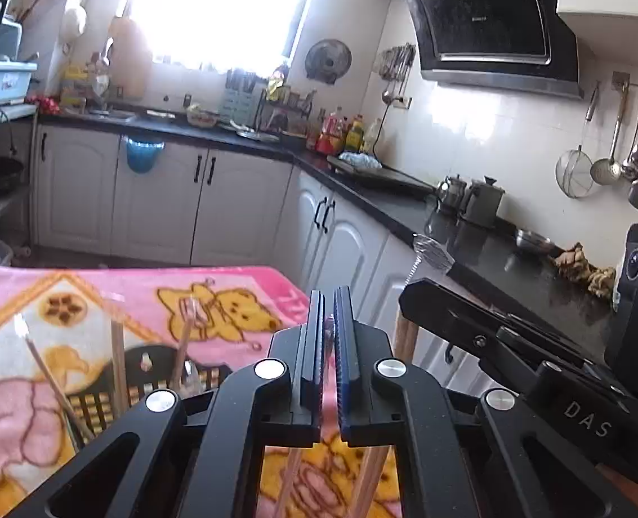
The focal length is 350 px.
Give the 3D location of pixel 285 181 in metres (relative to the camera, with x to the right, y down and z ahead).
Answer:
(-0.160, -0.373, 1.634)

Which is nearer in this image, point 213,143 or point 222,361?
point 222,361

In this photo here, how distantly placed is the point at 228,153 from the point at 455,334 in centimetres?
150.1

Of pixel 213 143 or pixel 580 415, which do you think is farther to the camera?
pixel 213 143

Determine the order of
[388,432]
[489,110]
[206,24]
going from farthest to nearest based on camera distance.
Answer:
[206,24] → [489,110] → [388,432]

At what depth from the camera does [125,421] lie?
6.2 centimetres

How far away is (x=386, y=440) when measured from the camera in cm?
7.0

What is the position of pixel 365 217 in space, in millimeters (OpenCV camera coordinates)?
(143, -128, 1068)

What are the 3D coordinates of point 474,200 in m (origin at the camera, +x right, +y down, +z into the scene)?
(0.559, -0.199, 1.145)

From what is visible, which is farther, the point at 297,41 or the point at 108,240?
the point at 297,41

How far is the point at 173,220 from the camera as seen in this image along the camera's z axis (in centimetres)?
151.7

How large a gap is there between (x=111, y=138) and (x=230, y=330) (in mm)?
1172

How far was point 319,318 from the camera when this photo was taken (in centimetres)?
10.7

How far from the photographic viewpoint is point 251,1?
66.95 inches

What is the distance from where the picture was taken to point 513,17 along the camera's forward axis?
868mm

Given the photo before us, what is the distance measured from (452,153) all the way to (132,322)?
56.32 inches

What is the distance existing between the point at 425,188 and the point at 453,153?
0.252m

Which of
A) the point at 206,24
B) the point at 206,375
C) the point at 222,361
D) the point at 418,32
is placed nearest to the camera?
the point at 206,375

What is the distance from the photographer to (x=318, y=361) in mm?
87

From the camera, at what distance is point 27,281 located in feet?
1.523

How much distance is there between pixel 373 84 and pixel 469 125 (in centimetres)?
93.0

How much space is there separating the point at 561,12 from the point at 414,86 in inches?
44.13

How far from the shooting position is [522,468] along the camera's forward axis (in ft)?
0.153
